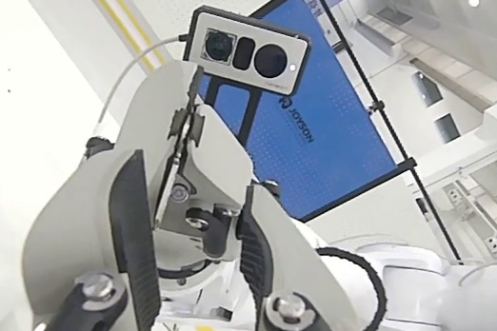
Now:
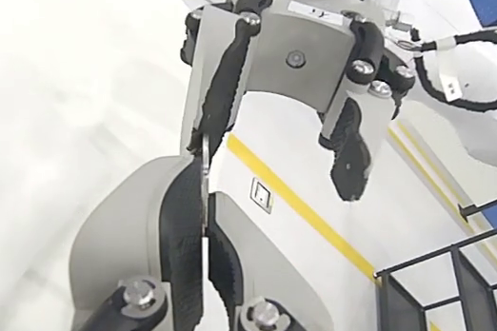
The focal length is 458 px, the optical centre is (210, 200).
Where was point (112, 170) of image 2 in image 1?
hidden
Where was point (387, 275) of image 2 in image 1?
out of view
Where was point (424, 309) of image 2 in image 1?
out of view
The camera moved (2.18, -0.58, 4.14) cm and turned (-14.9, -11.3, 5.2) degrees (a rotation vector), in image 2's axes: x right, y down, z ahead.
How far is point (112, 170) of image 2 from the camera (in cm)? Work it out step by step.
Same point in image 1: hidden, so can't triangulate
Estimated depth ~ 37.8 cm
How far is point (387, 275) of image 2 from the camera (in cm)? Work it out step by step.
Same point in image 1: out of view, so can't triangulate
Estimated depth ~ 219.6 cm
